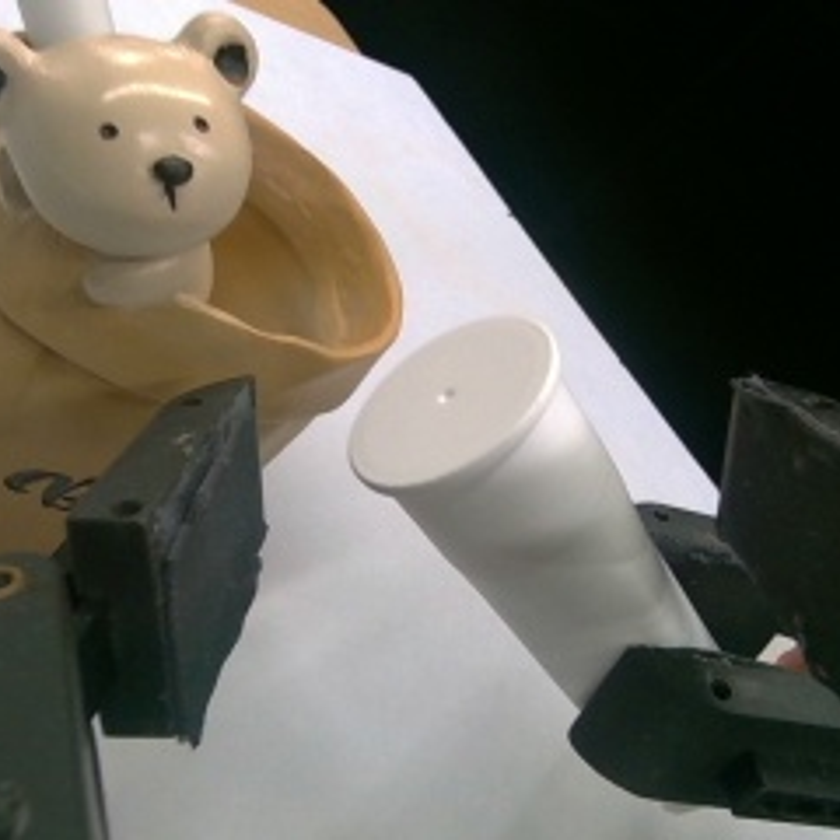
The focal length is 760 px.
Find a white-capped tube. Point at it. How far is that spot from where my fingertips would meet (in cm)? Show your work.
Where the fingertips would meet: at (481, 470), depth ~ 11.4 cm
White-capped tube: at (474, 446), depth ~ 8.2 cm
Forward = object depth - fingertip depth = 8.2 - 11.4 = -3.2 cm
Right of the fingertips ~ -0.3 cm
Down from the fingertips ~ -0.5 cm
Distance = sqrt(forward**2 + right**2 + down**2) = sqrt((-3.2)**2 + (-0.3)**2 + (-0.5)**2) = 3.3 cm
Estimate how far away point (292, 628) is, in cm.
18.6
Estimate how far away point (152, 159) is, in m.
0.08
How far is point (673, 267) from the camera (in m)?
1.10
